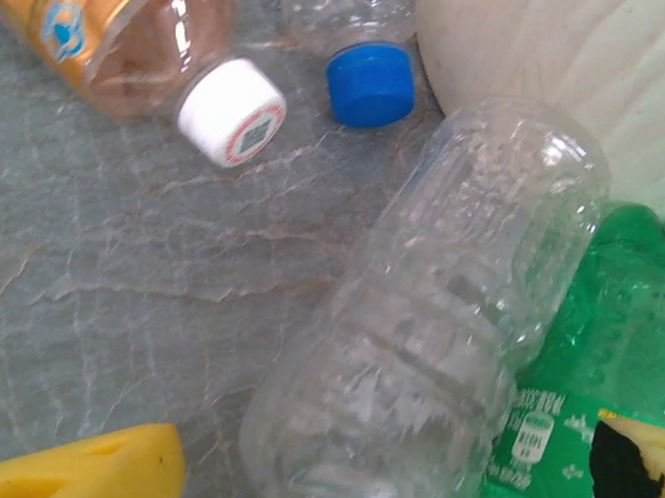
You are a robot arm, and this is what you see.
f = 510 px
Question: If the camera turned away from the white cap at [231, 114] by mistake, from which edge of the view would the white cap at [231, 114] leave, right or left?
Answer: left

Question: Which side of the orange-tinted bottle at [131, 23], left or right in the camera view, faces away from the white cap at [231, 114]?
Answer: left

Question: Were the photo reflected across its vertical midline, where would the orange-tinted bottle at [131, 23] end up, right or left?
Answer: right

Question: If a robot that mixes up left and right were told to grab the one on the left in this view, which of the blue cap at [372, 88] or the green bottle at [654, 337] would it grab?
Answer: the green bottle

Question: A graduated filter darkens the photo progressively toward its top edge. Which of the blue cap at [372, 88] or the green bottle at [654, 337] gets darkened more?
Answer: the blue cap

